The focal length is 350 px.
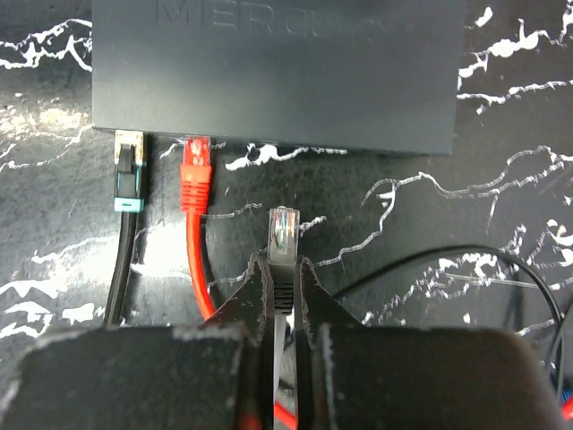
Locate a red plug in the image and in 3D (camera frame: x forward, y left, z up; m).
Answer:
(195, 170), at (0.155, 0.042, 0.021)

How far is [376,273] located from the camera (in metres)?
0.192

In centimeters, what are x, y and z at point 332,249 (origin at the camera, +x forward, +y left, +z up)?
(18.7, -2.3, -1.6)

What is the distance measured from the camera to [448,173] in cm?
19.1

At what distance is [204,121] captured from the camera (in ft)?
0.478

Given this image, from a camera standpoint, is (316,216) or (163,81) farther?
(316,216)

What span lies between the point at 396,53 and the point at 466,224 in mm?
102

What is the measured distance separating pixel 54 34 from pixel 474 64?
0.208 meters

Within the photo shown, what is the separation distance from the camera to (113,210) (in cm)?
16.8

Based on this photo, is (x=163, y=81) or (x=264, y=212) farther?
(x=264, y=212)

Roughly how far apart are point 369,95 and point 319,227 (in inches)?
2.72

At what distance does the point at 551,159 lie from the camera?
0.200 meters

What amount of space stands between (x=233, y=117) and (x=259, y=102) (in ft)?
0.042

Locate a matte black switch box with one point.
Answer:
(278, 81)

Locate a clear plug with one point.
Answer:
(284,232)

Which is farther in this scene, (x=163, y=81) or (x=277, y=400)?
(x=277, y=400)

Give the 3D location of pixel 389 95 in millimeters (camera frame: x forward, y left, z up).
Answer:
(156, -45, 55)

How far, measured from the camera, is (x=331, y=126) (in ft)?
0.505

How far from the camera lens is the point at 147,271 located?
17.4 centimetres

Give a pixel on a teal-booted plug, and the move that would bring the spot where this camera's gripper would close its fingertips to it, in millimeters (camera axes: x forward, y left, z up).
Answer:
(127, 179), offset (3, 69, 36)

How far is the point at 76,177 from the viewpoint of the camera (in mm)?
164
